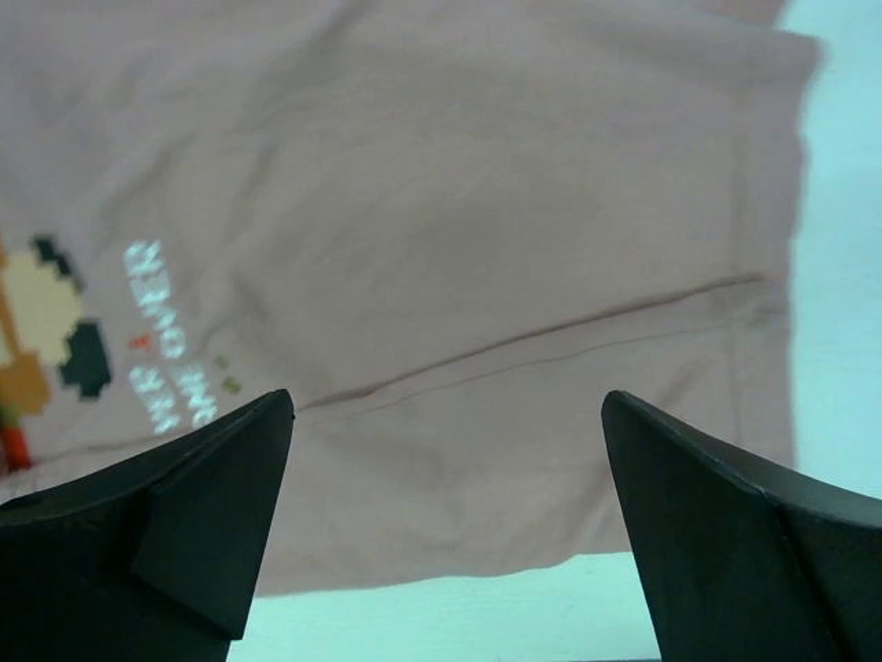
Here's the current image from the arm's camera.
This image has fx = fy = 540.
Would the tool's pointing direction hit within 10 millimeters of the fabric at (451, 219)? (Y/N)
N
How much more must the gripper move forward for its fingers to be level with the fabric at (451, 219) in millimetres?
The remaining forward travel before the fingers are even with the fabric at (451, 219) is 115 millimeters.
